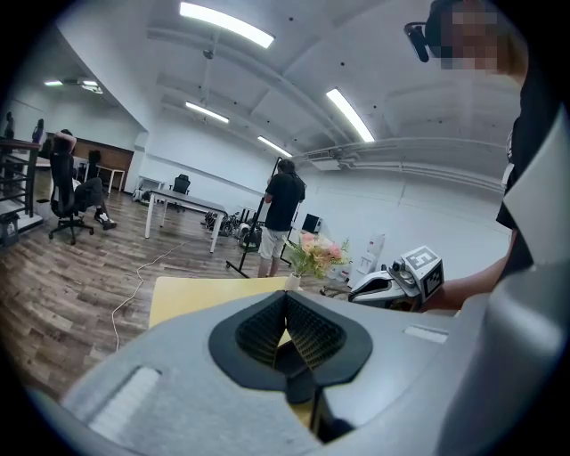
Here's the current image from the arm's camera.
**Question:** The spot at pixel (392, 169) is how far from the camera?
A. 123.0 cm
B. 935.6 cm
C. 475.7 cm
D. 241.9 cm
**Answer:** D

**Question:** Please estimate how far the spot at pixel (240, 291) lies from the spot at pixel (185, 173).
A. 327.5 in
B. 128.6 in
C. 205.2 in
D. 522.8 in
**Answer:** C

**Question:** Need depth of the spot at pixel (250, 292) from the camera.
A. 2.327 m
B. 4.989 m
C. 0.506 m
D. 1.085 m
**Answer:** C

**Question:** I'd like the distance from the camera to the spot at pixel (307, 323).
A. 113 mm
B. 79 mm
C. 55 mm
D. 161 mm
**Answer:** B

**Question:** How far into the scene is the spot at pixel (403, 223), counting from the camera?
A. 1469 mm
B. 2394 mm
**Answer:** B

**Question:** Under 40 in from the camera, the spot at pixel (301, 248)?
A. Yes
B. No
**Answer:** A

